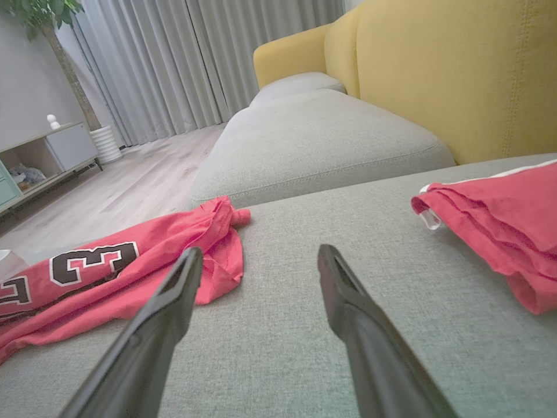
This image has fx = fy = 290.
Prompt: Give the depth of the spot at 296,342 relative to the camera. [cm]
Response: Approximately 17.8 cm

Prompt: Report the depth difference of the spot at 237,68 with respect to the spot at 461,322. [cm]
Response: Approximately 315.9 cm

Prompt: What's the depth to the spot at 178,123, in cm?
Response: Approximately 359.2 cm

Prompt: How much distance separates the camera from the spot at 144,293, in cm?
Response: Approximately 23.3 cm

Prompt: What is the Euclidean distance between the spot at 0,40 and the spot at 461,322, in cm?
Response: Approximately 352.5 cm

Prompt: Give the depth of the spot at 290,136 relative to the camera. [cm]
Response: Approximately 70.4 cm

